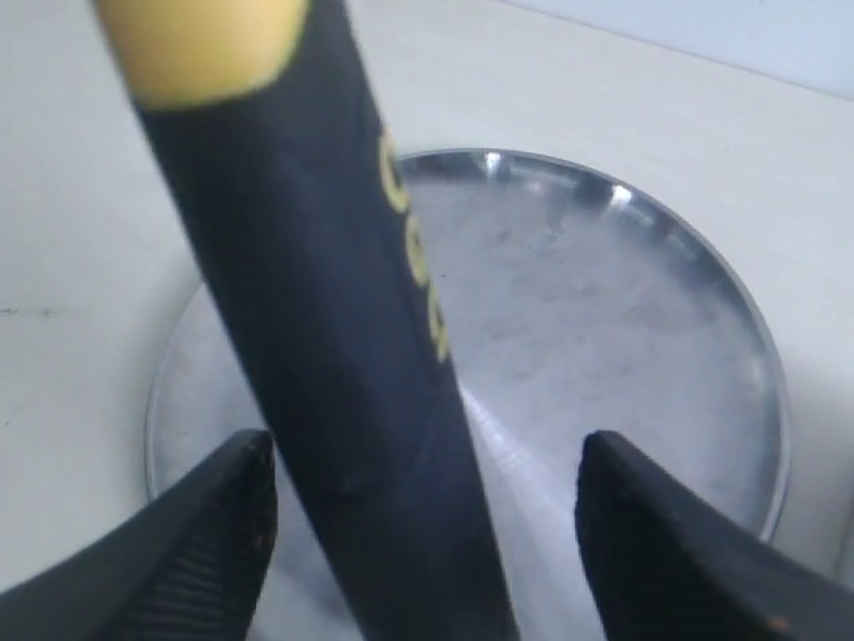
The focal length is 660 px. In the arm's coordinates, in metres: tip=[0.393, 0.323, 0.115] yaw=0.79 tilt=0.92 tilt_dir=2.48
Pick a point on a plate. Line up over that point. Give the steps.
Plate: at (597, 317)
Where the gripper would land: (474, 590)
Gap right in the picture ≈ 0.059 m
Gap up in the picture ≈ 0.114 m
Picture right, in the arm's axes = (cos(yaw), sin(yaw)) = (cos(0.79), sin(0.79)) = (0.704, 0.710)
Picture up, in the arm's axes = (-sin(yaw), cos(yaw)) = (-0.710, 0.704)
Move = gap right × picture right + gap up × picture up = 0.059 × (0.704, 0.710) + 0.114 × (-0.710, 0.704) = (-0.039, 0.122) m
Goal = tip + move = (0.393, 0.323) + (-0.039, 0.122) = (0.354, 0.445) m
Distance to move = √((-0.039)² + 0.122²) = 0.128 m
Already lined up (within 0.02 m)? 0.128 ≥ 0.02, so no
